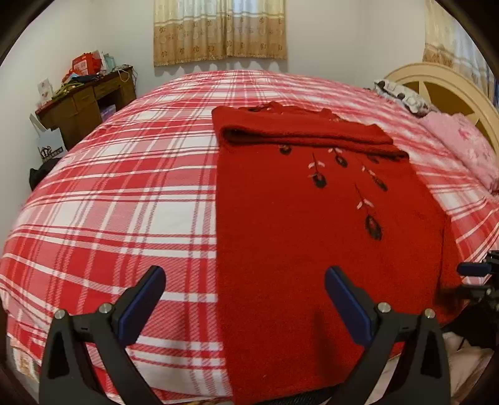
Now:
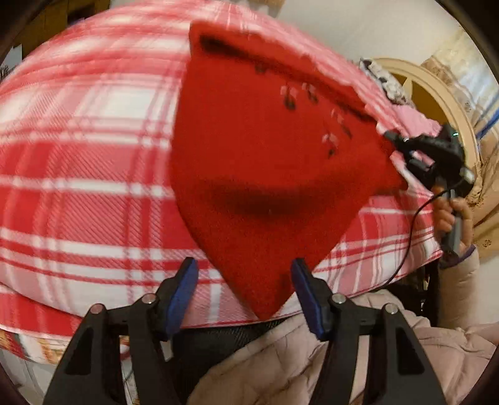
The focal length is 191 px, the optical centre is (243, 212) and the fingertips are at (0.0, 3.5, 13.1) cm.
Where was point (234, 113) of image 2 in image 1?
[268, 212]
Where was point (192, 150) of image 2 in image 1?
[236, 260]
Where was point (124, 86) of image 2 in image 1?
[167, 202]
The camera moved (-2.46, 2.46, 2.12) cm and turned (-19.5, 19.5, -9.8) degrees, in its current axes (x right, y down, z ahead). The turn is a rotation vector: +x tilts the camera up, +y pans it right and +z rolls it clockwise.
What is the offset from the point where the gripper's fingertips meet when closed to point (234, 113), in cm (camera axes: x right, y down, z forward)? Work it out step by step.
Same point in image 1: (268, 212)
Lens distortion: too large to triangulate
Estimated depth ≈ 15.3 cm
Right of the camera ≈ -0.8 cm
Down from the camera ≈ -8.8 cm
Offset = (right, down, depth) - fingertips = (-0.8, -8.8, 15.3) - (0.0, 3.5, 13.1) = (-0.8, -12.3, 2.2) cm
Would closing now pinch that exact spot? no
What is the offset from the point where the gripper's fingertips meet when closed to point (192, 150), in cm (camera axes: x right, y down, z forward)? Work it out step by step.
Same point in image 1: (236, 260)
Lens distortion: too large to triangulate
Estimated depth ≈ 12.8 cm
Right of the camera ≈ -3.7 cm
Down from the camera ≈ -4.4 cm
Offset = (right, down, depth) - fingertips = (-3.7, -4.4, 12.8) - (0.0, 3.5, 13.1) = (-3.7, -7.9, -0.3) cm
Would closing now pinch that exact spot? no
